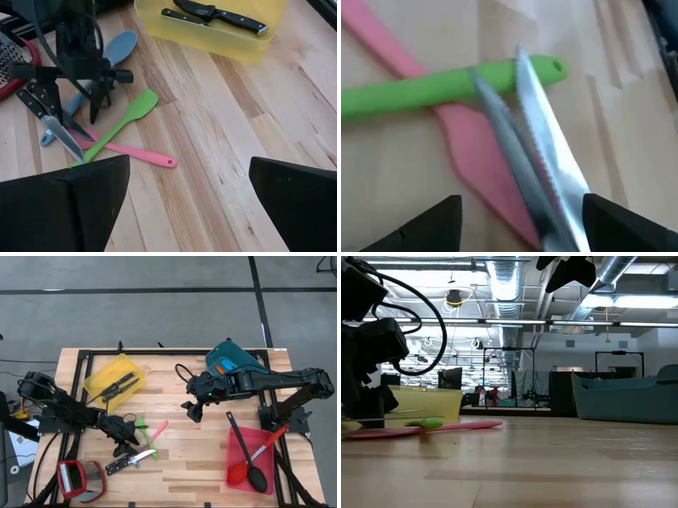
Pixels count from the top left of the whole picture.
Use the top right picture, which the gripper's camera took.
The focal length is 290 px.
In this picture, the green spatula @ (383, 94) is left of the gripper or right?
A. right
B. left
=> B. left
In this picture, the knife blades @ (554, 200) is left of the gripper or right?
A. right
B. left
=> A. right
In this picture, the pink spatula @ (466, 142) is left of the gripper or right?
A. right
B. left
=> B. left
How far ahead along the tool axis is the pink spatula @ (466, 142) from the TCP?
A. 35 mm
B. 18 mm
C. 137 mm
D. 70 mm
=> B. 18 mm
